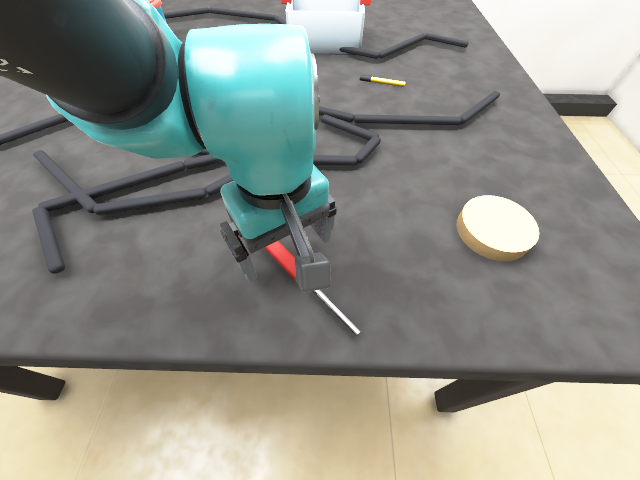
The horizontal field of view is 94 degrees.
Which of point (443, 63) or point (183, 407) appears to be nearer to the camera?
point (443, 63)

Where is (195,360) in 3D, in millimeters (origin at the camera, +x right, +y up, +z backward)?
(-136, -131, -328)

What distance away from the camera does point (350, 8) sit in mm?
778

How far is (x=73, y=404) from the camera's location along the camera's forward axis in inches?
37.43

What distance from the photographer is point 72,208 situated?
1.477ft

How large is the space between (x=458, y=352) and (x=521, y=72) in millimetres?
711

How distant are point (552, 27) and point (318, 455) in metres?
2.289

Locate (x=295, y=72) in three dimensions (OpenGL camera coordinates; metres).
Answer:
(-0.015, 0.099, -0.179)

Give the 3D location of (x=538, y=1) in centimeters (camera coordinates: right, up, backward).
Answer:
(110.7, 120.9, -152.4)

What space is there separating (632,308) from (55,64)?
556 mm

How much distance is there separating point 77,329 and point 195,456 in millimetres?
754

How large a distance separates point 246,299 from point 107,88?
10.89 inches

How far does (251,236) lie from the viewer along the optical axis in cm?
28.1

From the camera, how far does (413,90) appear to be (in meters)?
0.653

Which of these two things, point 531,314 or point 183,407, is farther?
point 183,407

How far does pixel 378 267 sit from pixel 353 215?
0.093m

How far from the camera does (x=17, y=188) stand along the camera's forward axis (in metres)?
0.473

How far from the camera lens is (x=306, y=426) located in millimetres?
921

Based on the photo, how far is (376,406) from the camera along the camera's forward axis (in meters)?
0.954

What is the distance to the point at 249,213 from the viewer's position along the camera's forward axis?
10.39 inches

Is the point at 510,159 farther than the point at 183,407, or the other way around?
the point at 183,407

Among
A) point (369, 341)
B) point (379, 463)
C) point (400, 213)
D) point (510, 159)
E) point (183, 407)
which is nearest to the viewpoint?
point (369, 341)

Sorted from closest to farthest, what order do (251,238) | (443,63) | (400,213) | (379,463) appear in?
(251,238) → (400,213) → (443,63) → (379,463)
